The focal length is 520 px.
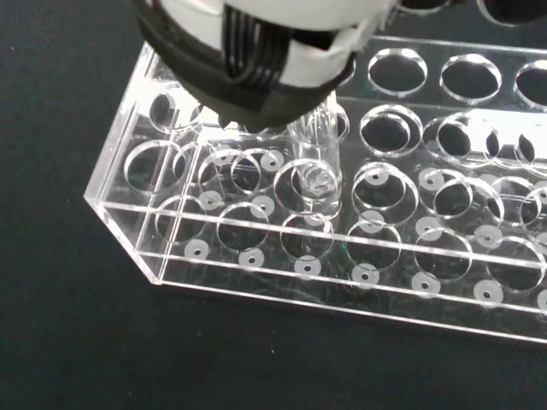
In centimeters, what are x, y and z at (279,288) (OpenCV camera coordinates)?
(0.2, 3.4, 21.7)

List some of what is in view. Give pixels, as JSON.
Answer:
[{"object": "clear test tube", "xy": [314, 154]}]

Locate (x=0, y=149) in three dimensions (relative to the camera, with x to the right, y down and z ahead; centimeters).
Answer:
(-13.7, -2.8, 26.2)

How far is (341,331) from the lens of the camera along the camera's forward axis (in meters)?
0.208

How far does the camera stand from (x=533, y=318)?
20.4 cm

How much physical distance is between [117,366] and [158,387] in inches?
0.75

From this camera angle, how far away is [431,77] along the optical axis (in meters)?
0.179

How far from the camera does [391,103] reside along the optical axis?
0.593 feet

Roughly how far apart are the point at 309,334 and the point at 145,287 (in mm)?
72

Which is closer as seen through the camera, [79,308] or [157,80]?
[157,80]

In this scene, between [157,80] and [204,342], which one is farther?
[204,342]

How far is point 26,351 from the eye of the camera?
8.38 inches

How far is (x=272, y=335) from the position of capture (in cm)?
21.0

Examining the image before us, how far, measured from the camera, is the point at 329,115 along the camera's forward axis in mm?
172

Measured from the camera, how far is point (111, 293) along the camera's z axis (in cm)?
22.2

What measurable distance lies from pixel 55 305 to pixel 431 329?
0.155 metres

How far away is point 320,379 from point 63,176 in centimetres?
15.3

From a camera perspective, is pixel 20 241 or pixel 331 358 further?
pixel 20 241
